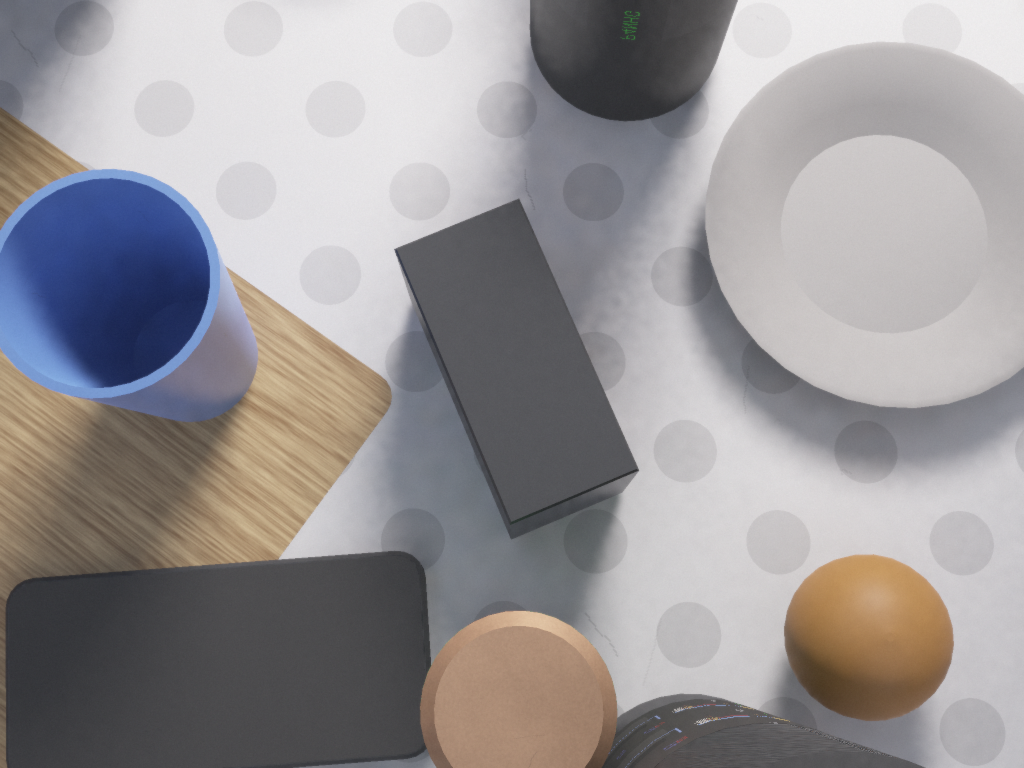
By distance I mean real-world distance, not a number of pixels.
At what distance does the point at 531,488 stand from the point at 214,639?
139 millimetres

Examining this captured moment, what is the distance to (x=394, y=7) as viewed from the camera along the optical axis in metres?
0.529

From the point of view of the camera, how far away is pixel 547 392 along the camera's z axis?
1.404 feet

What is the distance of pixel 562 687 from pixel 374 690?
141 millimetres

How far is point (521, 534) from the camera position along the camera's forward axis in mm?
485

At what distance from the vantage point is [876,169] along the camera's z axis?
51.2cm

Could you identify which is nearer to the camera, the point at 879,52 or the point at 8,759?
the point at 8,759

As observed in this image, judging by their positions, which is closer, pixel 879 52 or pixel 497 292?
pixel 497 292

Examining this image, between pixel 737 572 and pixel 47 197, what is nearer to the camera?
pixel 47 197

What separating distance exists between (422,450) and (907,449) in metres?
0.183

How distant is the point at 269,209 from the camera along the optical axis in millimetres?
514

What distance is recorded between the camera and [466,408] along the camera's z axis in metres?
0.427

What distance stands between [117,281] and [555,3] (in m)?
0.181

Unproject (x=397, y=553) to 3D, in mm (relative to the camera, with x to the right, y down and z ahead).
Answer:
(-42, 62, 481)

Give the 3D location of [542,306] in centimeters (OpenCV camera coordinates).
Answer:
(1.0, -2.6, 43.3)

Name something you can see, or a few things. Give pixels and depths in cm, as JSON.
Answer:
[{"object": "cup", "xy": [123, 298], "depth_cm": 47.6}, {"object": "ball", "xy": [868, 637], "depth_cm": 42.8}]

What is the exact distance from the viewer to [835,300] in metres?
0.502

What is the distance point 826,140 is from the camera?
51.2 centimetres
